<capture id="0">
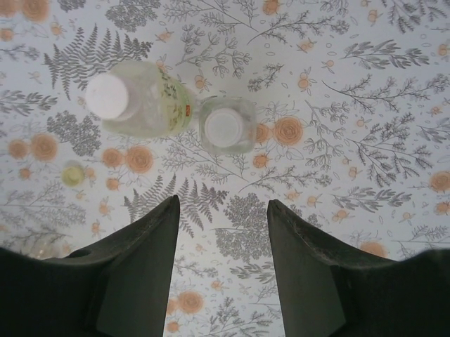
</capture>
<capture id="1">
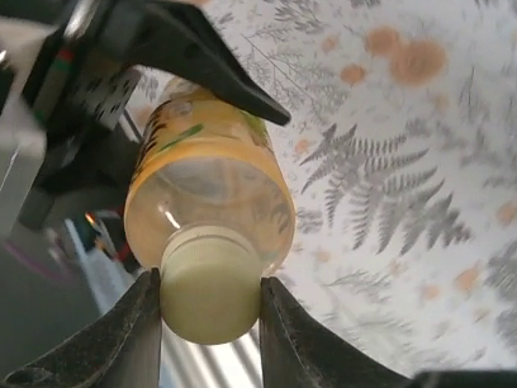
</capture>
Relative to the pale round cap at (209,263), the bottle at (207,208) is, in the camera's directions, 0.1 in to the left, 0.6 in up and 1.6 in forward.
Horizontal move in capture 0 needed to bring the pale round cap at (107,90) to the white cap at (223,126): right.
